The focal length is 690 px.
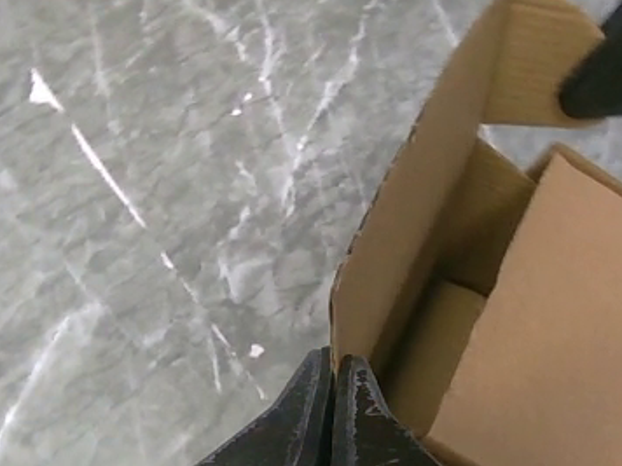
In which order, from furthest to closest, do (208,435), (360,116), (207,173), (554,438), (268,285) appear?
1. (360,116)
2. (207,173)
3. (268,285)
4. (208,435)
5. (554,438)

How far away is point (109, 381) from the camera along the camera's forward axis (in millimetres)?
282

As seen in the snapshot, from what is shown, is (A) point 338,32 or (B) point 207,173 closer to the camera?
(B) point 207,173

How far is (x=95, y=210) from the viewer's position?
314mm

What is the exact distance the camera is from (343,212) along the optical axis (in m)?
0.326

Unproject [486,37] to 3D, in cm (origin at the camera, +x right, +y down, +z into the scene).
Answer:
(4.9, -5.4, 19.0)

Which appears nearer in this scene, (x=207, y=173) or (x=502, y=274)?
(x=502, y=274)

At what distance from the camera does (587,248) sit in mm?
207

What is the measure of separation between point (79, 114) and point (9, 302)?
0.315 ft

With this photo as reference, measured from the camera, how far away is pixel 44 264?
0.989 feet

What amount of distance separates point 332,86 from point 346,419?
27.6cm

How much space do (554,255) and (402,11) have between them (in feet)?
0.730

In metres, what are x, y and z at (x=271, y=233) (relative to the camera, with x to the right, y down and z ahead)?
(-0.017, 0.000, 0.318)

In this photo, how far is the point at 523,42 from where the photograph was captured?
0.660 feet

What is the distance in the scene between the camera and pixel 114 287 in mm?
299

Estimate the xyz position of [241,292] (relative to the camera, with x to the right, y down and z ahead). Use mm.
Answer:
(-30, 26, 304)

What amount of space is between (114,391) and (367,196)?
0.473ft

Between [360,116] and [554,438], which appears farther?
[360,116]

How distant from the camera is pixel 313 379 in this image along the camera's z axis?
12.3 centimetres

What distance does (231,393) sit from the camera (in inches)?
11.18

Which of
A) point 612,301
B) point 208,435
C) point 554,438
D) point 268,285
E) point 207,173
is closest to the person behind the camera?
point 554,438

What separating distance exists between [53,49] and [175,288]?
139 millimetres

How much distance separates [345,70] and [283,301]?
0.131m
